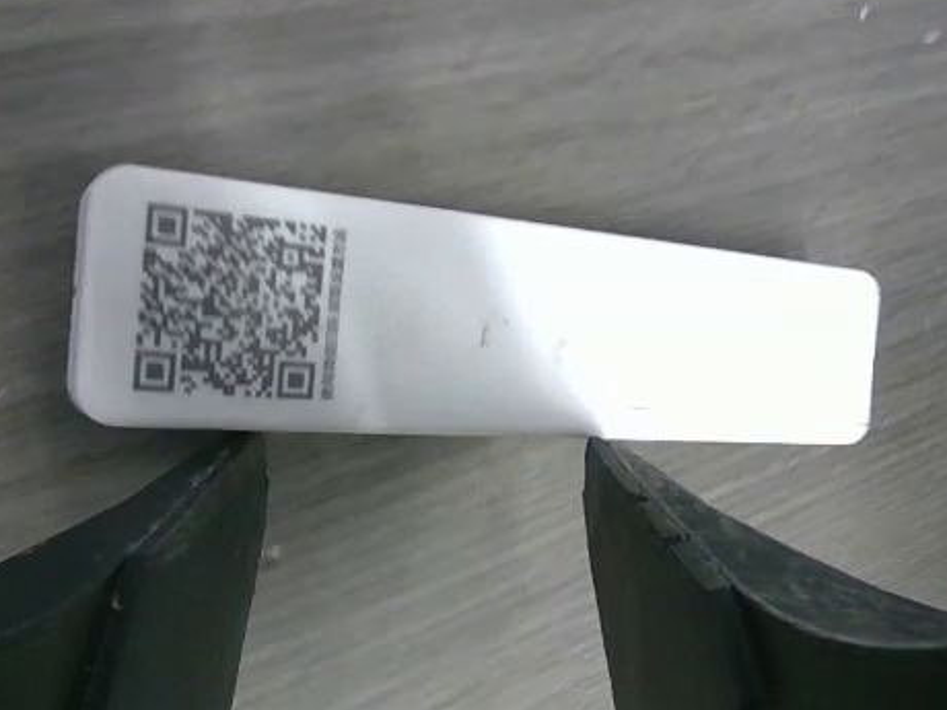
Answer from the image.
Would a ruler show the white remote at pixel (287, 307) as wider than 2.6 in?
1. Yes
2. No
2
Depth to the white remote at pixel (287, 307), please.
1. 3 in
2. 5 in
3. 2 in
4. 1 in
2
